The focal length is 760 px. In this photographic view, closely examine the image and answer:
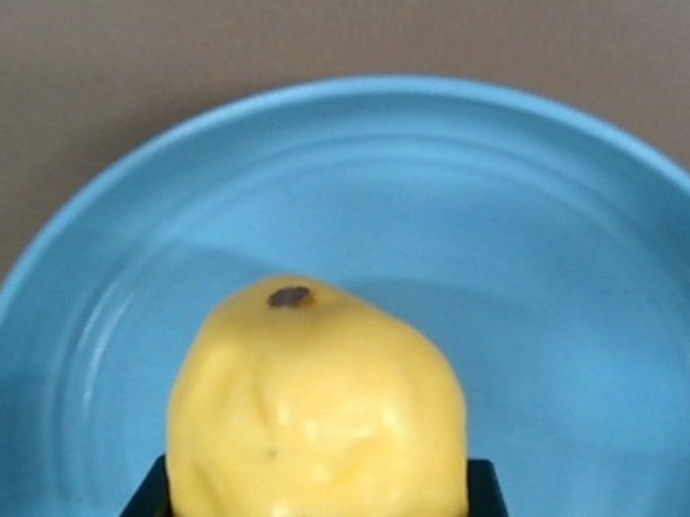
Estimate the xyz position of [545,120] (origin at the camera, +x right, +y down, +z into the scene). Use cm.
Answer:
(4.0, -2.8, 14.8)

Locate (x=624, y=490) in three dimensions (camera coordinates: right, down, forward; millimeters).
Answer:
(70, 58, 189)

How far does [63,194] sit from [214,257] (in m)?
0.041

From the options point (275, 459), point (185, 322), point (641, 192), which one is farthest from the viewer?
point (185, 322)

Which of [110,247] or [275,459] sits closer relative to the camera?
[275,459]

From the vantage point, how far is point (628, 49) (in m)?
0.165

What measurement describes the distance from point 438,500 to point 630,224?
7.7 centimetres

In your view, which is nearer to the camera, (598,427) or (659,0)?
(659,0)

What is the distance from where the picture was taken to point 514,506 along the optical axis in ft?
0.636

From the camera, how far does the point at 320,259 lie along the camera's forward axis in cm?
17.7

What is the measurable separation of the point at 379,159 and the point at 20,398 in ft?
0.332

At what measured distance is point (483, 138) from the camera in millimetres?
164

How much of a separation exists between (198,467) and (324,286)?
0.039m

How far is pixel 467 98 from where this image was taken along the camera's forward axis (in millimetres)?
151

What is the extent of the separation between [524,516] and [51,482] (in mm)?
119

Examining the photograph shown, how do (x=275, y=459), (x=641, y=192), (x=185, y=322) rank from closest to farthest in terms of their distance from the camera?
(x=275, y=459), (x=641, y=192), (x=185, y=322)

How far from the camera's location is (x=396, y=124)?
0.164m

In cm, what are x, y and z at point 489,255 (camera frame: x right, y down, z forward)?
(3.3, -0.1, 17.4)

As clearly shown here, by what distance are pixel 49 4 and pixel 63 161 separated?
0.036 metres

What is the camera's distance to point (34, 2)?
6.70 inches

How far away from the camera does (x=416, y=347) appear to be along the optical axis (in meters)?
0.137

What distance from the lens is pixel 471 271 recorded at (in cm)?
17.6

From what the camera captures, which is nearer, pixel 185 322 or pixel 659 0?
pixel 659 0
